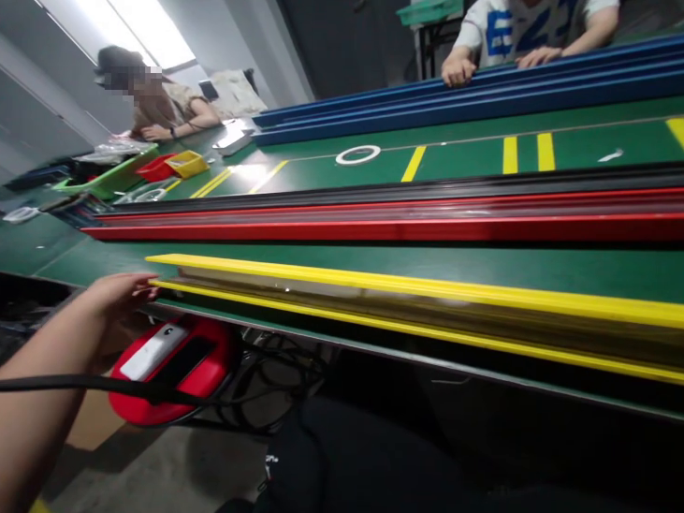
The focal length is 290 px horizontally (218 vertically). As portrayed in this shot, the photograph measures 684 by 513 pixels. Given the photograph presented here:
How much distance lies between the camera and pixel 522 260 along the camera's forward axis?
0.35 metres

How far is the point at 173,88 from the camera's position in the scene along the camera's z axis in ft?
4.70

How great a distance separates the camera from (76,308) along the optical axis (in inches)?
13.92

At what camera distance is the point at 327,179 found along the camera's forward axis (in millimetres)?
734

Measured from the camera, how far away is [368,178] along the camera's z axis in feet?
2.35

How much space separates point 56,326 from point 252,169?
2.391 ft

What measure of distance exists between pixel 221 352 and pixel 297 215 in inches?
16.18

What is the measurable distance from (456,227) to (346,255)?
0.523 ft

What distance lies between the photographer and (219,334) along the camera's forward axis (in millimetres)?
614

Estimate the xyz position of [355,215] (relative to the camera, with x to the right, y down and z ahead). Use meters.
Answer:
(0.021, -0.088, 0.476)

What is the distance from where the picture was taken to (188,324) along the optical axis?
0.65m

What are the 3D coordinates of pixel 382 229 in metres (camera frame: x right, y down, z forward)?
(0.057, -0.051, 0.424)

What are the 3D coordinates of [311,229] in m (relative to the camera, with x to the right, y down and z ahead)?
(-0.051, -0.057, 0.471)

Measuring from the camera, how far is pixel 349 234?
0.45 meters

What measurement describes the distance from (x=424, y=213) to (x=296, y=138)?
0.70 metres

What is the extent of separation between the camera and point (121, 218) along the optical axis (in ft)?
2.51
